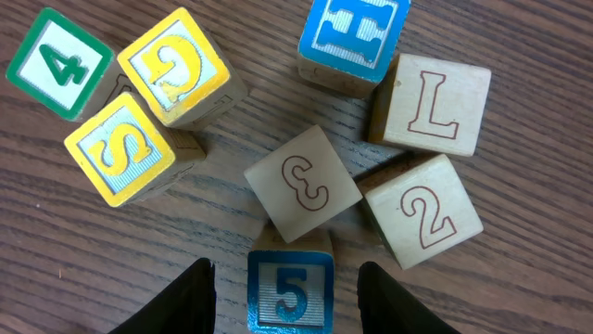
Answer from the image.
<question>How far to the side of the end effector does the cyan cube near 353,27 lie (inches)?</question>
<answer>right 0.8 inches</answer>
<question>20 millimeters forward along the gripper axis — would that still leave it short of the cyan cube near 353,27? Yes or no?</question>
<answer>yes</answer>
